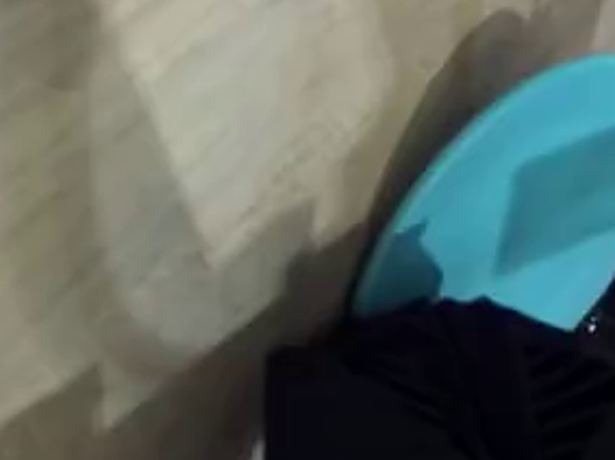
**As seen in the photo, which lies farther from the camera: pixel (294, 96) or the turquoise plate at (535, 192)?**
The turquoise plate at (535, 192)

**By how much does the camera's distance to pixel (509, 363) exceed its distance to pixel (9, 222)?**
Around 8.2 cm

**Figure out whether pixel (400, 257) or pixel (248, 300) is nearer the camera.**
Pixel (248, 300)

**What distance is there between pixel (294, 96) and the turquoise plate at (535, 192)?**
Around 9.4 cm

**which one is more distant pixel (68, 369) or pixel (240, 296)**
Pixel (240, 296)

**how far between pixel (9, 222) and pixel (240, 296)**
Around 5.9 cm

